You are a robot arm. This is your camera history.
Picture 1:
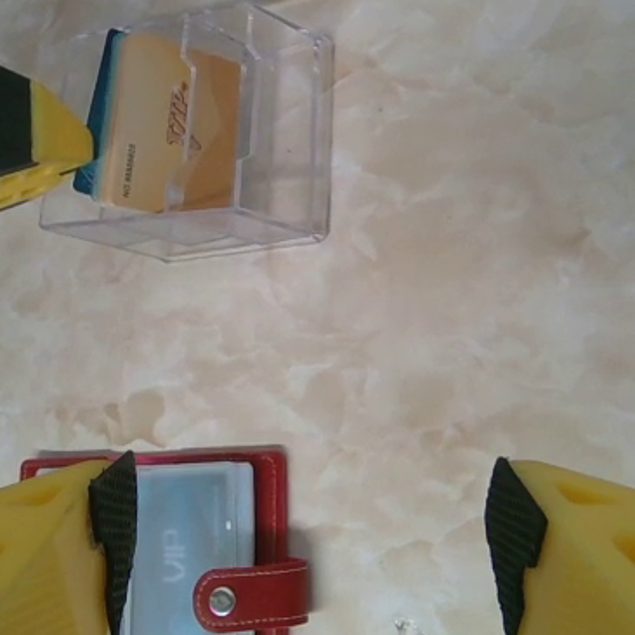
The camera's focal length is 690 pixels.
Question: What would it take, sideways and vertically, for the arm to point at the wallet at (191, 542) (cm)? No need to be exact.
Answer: Left: 5 cm; down: 17 cm.

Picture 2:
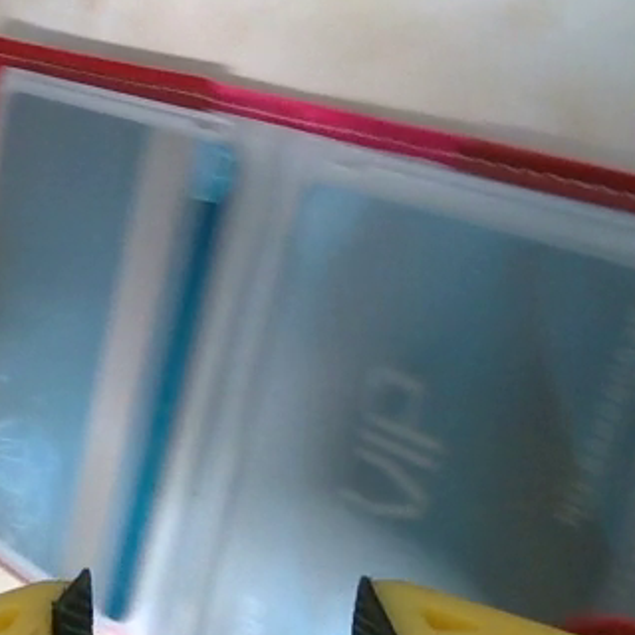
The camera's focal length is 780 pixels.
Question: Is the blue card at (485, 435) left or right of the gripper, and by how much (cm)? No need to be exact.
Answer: Right: 3 cm.

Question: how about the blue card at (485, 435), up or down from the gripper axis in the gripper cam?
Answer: Up.

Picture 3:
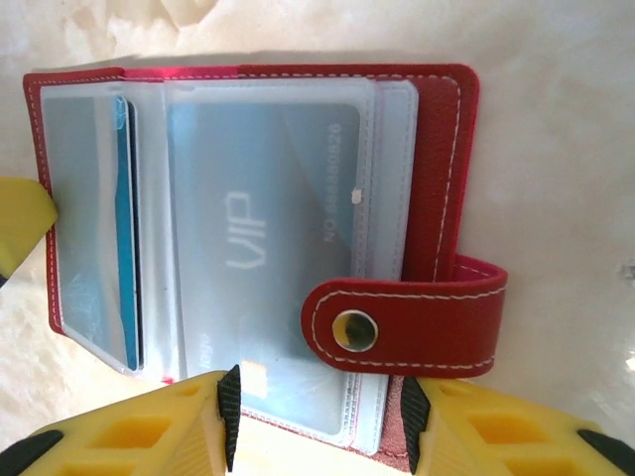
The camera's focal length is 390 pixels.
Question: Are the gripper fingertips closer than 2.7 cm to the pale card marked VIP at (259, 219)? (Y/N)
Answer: N.

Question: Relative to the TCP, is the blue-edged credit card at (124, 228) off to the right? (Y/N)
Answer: N.

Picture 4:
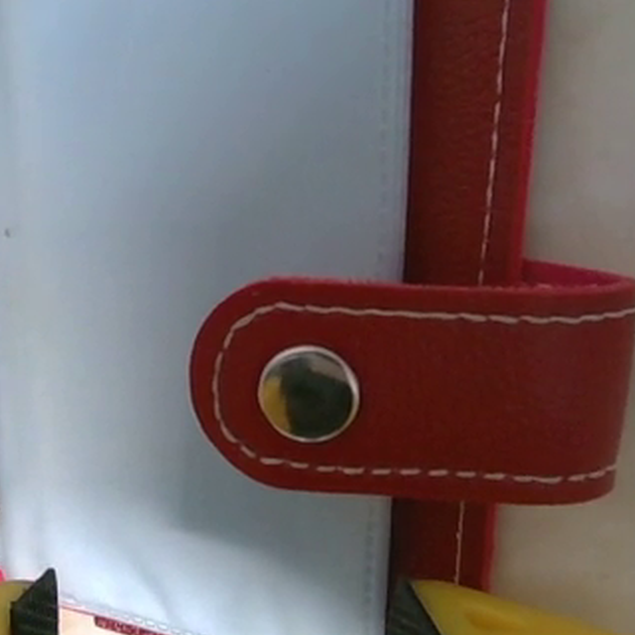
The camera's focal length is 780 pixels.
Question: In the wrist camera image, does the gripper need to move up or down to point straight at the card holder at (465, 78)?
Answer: Up.

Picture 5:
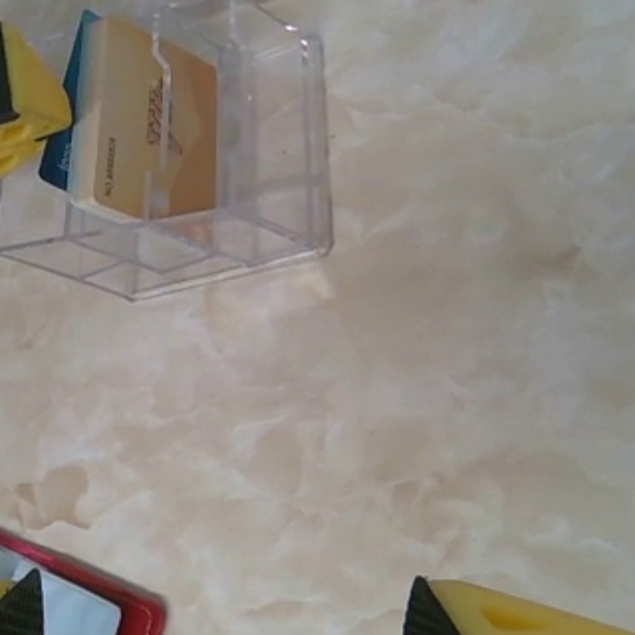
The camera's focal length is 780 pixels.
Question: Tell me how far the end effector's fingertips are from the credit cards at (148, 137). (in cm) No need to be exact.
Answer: 22 cm.

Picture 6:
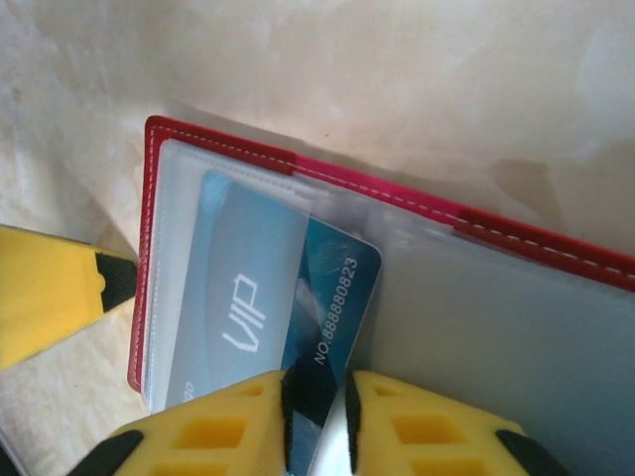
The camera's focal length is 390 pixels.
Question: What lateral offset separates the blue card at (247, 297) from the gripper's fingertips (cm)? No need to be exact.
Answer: Left: 2 cm.

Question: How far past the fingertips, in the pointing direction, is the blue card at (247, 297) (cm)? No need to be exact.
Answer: 2 cm.

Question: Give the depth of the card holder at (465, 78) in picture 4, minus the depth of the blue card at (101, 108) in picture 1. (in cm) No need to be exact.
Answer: -23 cm.

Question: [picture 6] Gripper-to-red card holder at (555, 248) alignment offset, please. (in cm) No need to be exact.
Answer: Right: 4 cm; up: 4 cm.

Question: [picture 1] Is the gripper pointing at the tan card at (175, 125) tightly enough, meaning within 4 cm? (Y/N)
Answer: N.

